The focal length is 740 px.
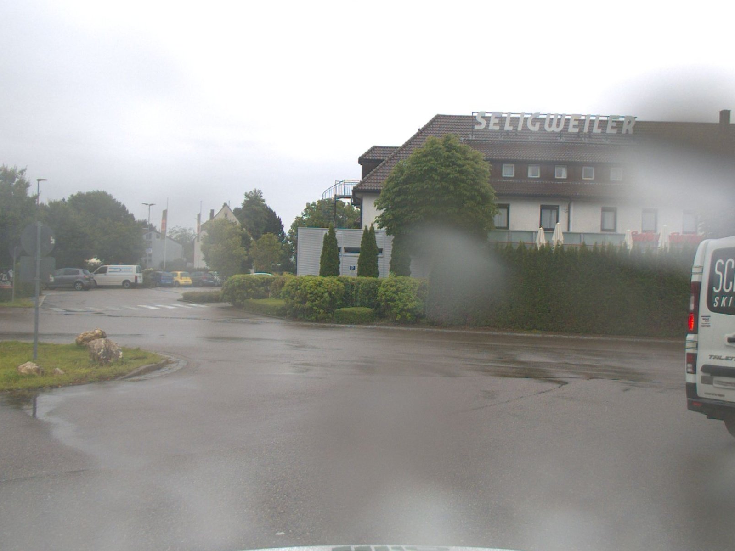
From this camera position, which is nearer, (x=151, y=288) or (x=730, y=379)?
(x=730, y=379)

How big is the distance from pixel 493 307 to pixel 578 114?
95.4 ft

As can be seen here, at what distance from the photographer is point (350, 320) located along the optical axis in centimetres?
2802

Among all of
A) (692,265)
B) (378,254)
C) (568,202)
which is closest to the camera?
(692,265)

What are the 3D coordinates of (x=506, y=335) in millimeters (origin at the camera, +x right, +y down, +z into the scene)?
(4896, 2037, 26370)

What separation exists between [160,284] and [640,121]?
44.3 meters

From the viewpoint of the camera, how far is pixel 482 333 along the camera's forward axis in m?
25.5

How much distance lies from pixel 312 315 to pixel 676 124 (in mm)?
36131

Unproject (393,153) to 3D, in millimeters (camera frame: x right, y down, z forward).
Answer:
(1860, -8190, 52346)

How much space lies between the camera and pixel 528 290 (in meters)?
26.1

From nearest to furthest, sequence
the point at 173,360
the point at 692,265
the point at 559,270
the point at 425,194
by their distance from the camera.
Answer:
the point at 692,265 → the point at 173,360 → the point at 559,270 → the point at 425,194

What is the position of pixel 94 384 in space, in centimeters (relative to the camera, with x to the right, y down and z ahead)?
(-381, 145, 1028)

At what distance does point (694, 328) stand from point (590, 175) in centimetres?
4322

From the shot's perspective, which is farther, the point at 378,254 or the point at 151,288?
the point at 151,288

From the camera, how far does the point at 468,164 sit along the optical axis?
31.3m

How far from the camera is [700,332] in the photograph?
7.09 m

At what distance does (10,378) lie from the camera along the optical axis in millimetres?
10349

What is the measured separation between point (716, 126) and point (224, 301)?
37739 millimetres

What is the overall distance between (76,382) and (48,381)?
0.41 metres

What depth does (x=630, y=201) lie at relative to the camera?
157 feet

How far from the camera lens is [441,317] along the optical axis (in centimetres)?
2711

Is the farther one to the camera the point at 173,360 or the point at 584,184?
the point at 584,184

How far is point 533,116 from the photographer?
51.1 m
